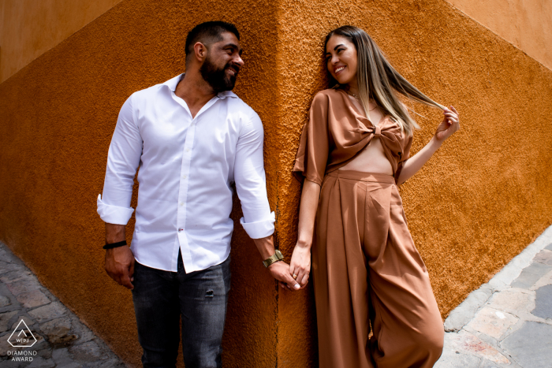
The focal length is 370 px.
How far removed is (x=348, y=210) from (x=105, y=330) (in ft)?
7.94

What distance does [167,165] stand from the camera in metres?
1.59

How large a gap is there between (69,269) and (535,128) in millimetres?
4992

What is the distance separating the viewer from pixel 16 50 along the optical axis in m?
4.62

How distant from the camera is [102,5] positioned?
2.99m

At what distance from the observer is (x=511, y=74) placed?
3.54 metres

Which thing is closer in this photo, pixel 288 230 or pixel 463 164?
pixel 288 230

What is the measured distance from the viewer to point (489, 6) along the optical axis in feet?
10.6

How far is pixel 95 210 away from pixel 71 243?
2.23 feet

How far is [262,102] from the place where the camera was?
1.80 meters

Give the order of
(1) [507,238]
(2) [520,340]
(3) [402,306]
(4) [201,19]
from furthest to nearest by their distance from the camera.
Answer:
(1) [507,238] > (2) [520,340] > (4) [201,19] > (3) [402,306]

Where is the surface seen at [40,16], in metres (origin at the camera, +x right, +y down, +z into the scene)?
(-2.56, -1.82, 4.02)

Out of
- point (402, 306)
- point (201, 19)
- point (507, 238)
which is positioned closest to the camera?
point (402, 306)

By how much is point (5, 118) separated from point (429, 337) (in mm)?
5498

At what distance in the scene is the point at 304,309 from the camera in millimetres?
1920

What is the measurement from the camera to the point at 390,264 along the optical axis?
1728mm

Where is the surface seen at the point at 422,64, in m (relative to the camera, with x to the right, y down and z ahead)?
(1.02, -0.83, 2.57)

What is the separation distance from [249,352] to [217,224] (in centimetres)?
75

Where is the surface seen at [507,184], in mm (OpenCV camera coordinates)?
(2257, 0, 3602)

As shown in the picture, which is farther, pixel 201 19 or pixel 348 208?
pixel 201 19

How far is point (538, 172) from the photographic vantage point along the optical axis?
4.13m

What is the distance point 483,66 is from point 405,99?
1244 millimetres

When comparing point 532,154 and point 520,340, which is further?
point 532,154
